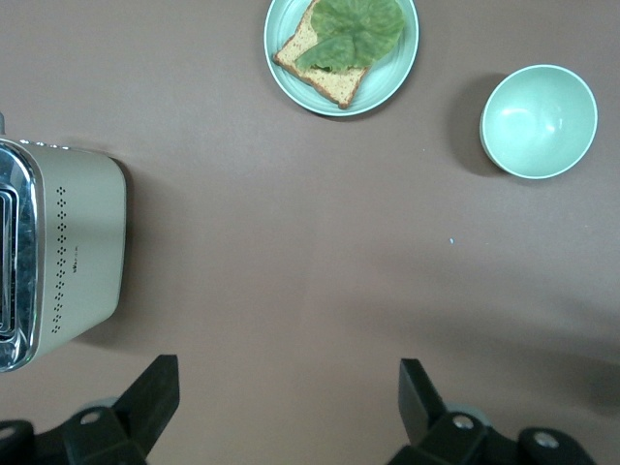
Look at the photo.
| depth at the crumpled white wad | not found |
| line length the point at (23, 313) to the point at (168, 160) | 260 mm |
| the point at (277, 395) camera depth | 576 mm |
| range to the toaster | 408 mm |
